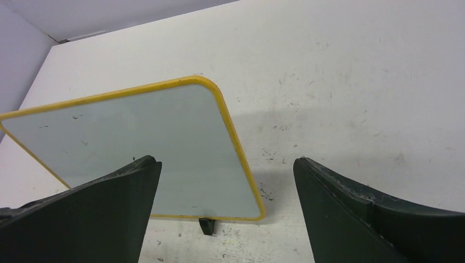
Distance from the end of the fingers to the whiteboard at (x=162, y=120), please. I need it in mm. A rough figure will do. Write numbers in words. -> One hundred five millimetres
